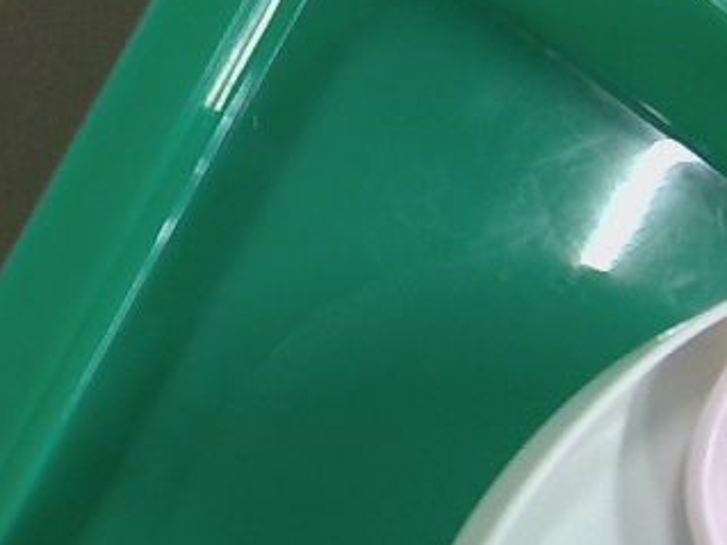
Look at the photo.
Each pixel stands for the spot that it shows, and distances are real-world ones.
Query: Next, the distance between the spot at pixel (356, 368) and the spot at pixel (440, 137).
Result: About 0.046 m, straight-line.
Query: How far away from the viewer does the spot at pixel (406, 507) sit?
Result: Maybe 0.203 m.
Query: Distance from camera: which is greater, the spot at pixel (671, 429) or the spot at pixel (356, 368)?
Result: It's the spot at pixel (356, 368).
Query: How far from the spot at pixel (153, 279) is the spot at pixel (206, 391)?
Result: Estimated: 0.022 m.
